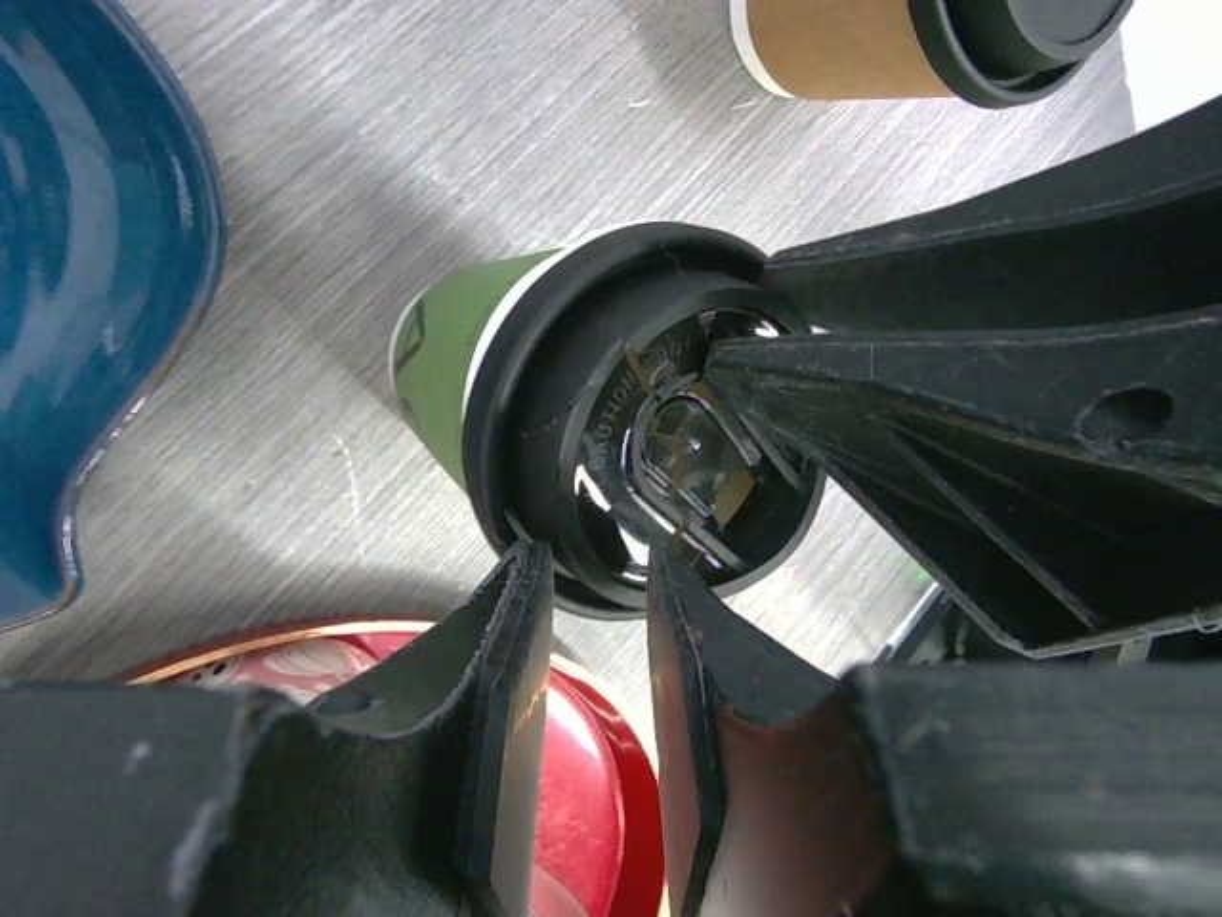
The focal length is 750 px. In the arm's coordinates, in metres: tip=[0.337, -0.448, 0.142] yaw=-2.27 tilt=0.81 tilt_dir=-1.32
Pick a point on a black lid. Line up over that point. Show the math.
Black lid: at (1003, 52)
Where the gripper would land: (595, 554)
Error right in the image ~ 0.141 m
Error up in the image ~ 0.115 m
Image right, in the arm's axes = (cos(yaw), sin(yaw)) = (cos(-2.27), sin(-2.27)) = (-0.644, -0.765)
Image up, in the arm's axes = (-sin(yaw), cos(yaw)) = (0.765, -0.644)
Move = error right * image right + error up * image up = 0.141 * (-0.644, -0.765) + 0.115 * (0.765, -0.644) = (-0.003, -0.182) m
Target = tip + move = (0.337, -0.448) + (-0.003, -0.182) = (0.334, -0.630) m
Length of the move = sqrt((-0.003)**2 + (-0.182)**2) = 0.182 m
Already lined up (within 0.02 m)? 0.182 >= 0.02, so no
